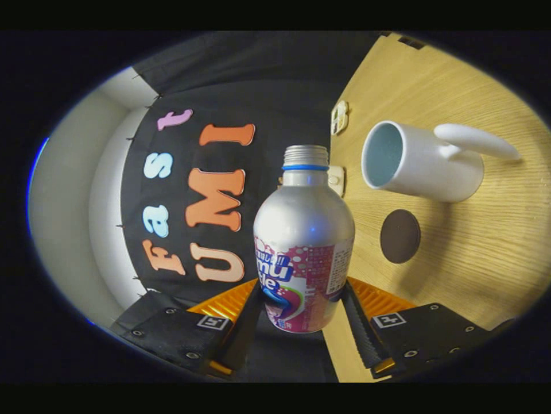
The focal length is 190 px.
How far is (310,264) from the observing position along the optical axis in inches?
3.72

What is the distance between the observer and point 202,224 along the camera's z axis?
2.677 ft

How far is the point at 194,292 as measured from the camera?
88.7cm

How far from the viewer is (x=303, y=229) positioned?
0.301ft

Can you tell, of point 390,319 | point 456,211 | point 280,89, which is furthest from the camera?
point 280,89

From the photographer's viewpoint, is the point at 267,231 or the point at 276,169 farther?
the point at 276,169

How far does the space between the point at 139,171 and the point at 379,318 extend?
1.116 meters

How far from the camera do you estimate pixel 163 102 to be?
2.423 ft

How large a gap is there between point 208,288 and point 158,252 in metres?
0.349

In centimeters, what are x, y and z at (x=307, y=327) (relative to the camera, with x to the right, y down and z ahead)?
(2.1, 10.1, 10.9)

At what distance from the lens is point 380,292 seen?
0.095m

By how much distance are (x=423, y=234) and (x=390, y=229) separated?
0.067 meters

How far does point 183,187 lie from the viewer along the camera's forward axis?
791 millimetres

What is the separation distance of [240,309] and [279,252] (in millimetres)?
45

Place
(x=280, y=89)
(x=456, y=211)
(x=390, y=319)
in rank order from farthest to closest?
(x=280, y=89), (x=456, y=211), (x=390, y=319)

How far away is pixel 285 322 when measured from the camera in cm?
11.1

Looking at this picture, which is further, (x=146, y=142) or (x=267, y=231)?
(x=146, y=142)

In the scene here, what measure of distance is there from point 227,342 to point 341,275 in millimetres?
81

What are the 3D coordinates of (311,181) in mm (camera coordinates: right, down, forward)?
(20, -16, 102)

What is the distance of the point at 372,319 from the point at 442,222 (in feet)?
0.403

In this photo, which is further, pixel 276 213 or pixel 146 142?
pixel 146 142

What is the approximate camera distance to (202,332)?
0.061m

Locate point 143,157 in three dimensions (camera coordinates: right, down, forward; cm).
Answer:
(-71.2, -30.7, 78.6)
